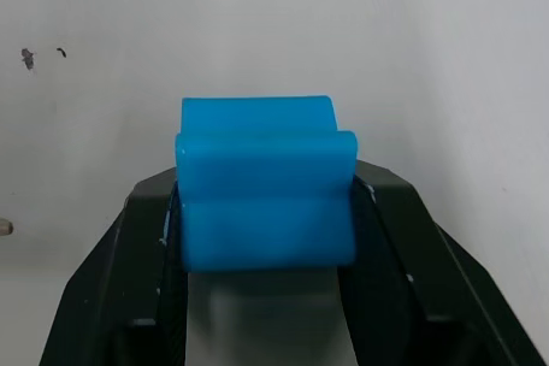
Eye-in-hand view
Q: What's the actual width across the blue block @ 267,183? Use meters.
A: 0.029
Q: Depth to the blue block @ 267,183, please. Use meters.
A: 0.078
